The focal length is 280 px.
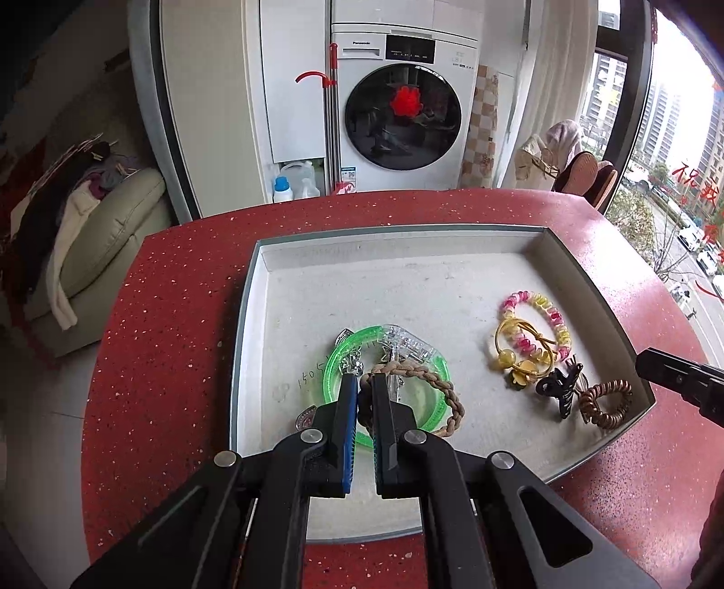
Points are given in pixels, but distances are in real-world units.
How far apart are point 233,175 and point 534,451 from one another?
0.984m

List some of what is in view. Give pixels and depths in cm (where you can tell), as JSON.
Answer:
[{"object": "green bangle", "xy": [337, 358]}, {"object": "pink-yellow bead bracelet", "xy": [539, 313]}, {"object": "brown spiral hair tie", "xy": [607, 403]}, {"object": "washing machine", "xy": [403, 113], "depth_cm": 92.0}, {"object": "small silver charm", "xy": [308, 415]}, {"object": "braided brown bracelet", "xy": [446, 392]}]

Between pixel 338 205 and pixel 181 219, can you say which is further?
pixel 181 219

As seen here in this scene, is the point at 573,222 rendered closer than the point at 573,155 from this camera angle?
Yes

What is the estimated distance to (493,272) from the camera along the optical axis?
24.2 cm

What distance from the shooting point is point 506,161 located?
1.187 m

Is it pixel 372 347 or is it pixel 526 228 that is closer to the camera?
pixel 372 347

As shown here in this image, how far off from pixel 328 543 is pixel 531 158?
112.6 cm

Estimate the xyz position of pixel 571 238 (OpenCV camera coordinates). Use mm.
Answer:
(286, -99, 302)

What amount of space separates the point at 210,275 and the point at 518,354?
27.9 centimetres

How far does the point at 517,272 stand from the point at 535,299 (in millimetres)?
42

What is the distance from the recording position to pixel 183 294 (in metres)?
0.226

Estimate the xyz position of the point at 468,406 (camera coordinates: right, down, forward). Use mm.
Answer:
(66, 61, 163)

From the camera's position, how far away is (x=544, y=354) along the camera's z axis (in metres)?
0.176

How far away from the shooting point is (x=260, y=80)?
0.707m

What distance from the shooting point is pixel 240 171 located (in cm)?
76.1

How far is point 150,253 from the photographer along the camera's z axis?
0.269 m

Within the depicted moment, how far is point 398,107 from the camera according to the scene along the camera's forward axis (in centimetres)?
89.7
